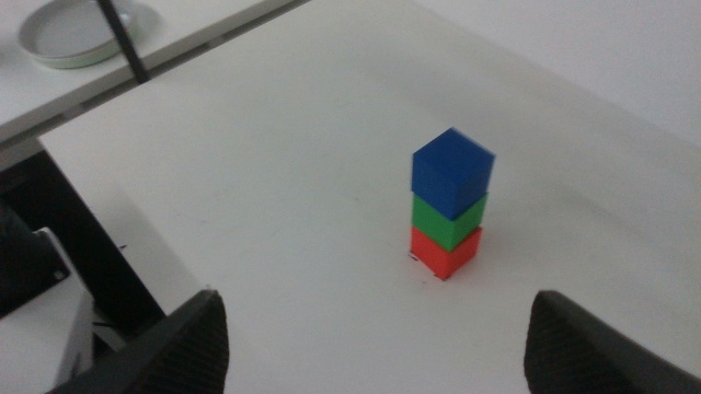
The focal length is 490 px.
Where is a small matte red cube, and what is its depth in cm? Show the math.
Location: (444, 262)
Endpoints: (413, 253), (475, 253)
Apparent size = 475 - 413 = 62 px
Real size ≈ 6.4 cm
Distance from the camera = focal length × real size / apparent size = 490 × 6.4 / 62 = 50.6 cm
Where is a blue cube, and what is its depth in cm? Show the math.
Location: (451, 169)
Endpoints: (427, 203), (474, 141)
Apparent size = √((474 - 427)² + (203 - 141)²) = 78 px
Real size ≈ 6.7 cm
Distance from the camera = focal length × real size / apparent size = 490 × 6.7 / 78 = 42.1 cm
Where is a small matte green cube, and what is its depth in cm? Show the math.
Location: (446, 230)
Endpoints: (412, 222), (480, 222)
Apparent size = 480 - 412 = 68 px
Real size ≈ 6.4 cm
Distance from the camera = focal length × real size / apparent size = 490 × 6.4 / 68 = 46.1 cm
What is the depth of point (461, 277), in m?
0.517
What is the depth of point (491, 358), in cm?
46.5
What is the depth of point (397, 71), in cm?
72.2
